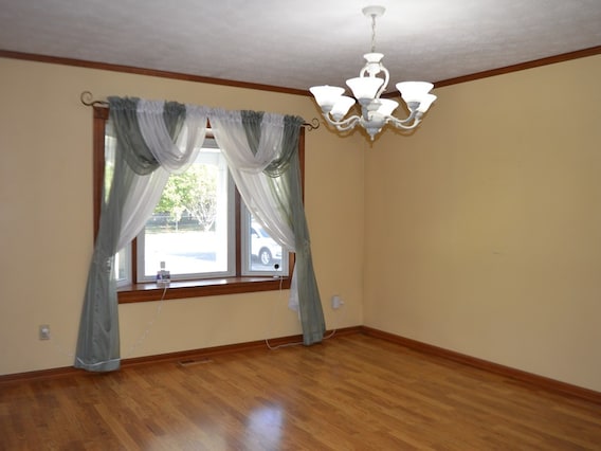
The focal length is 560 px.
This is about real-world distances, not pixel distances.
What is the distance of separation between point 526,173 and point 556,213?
416 mm

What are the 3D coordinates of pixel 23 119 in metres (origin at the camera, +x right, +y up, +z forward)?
(-2.15, 0.83, 4.31)

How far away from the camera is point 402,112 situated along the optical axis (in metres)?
5.76

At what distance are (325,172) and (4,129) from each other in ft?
9.85

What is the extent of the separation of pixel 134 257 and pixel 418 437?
9.63 ft

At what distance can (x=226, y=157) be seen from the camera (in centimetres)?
510

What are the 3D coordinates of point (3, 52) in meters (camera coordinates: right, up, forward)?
(-2.23, 1.30, 4.17)

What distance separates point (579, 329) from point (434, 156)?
1997 mm

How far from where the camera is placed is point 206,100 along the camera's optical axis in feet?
16.8

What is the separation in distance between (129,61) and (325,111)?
2.17m

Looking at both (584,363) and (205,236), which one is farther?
(205,236)

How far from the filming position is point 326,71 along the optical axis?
475 cm

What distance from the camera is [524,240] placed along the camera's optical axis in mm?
4601

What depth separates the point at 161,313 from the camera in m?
4.93

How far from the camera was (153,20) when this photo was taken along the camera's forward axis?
3.49 meters

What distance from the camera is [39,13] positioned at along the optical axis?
337cm

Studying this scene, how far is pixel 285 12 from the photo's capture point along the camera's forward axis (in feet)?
10.9

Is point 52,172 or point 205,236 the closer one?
point 52,172

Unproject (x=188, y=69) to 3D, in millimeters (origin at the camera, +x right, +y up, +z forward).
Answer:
(-951, 1330, 4761)

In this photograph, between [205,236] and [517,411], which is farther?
[205,236]

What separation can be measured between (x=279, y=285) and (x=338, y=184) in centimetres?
125
